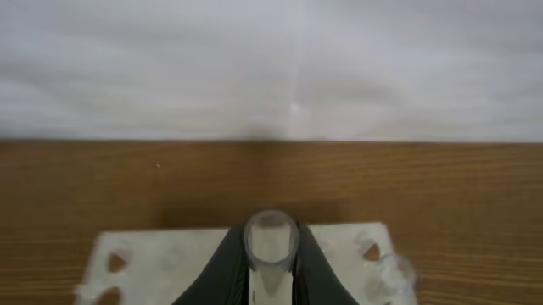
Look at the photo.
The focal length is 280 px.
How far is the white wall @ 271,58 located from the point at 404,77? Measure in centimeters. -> Roughly 13.3 cm
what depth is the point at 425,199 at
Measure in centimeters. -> Roughly 29.8 cm
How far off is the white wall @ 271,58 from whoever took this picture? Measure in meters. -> Roughly 0.253 m
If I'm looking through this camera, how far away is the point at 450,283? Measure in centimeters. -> Roughly 24.6 cm
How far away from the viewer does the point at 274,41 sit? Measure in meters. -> Roughly 0.239 m
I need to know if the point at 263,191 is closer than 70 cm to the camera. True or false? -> True
